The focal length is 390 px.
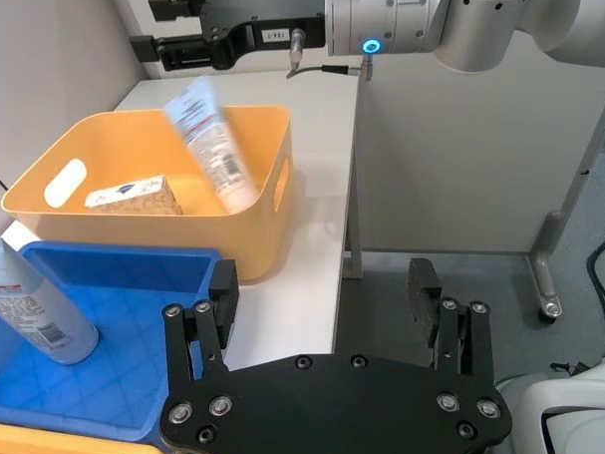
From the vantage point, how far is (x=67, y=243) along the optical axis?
16.78 inches

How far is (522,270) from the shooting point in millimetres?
1216

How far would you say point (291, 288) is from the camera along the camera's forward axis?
460 mm

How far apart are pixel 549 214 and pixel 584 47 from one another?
0.860m

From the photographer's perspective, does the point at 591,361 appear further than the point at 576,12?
Yes

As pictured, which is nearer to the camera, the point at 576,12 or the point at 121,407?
the point at 576,12

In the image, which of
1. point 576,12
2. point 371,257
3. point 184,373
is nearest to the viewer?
point 184,373

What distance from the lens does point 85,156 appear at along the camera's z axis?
0.504 metres

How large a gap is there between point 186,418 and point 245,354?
30.3cm

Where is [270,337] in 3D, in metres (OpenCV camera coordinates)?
(-0.034, 0.117, 0.415)

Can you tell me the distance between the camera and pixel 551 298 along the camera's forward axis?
1065 millimetres

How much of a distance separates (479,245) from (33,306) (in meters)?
1.107

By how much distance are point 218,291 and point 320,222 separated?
37.6 cm

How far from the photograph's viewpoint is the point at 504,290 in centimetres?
117.0

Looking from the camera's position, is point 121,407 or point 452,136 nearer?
point 121,407

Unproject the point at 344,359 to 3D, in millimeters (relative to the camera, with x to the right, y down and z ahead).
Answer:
(14, 43, 125)

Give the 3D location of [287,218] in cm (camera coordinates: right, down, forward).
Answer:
(-1.9, -1.2, 51.9)

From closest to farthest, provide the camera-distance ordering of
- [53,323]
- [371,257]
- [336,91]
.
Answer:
[53,323] → [336,91] → [371,257]

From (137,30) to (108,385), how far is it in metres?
0.702

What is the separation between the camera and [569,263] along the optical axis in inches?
48.16

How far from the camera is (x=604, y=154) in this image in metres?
1.623

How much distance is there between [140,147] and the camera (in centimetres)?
52.7

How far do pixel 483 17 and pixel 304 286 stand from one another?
1.032 ft
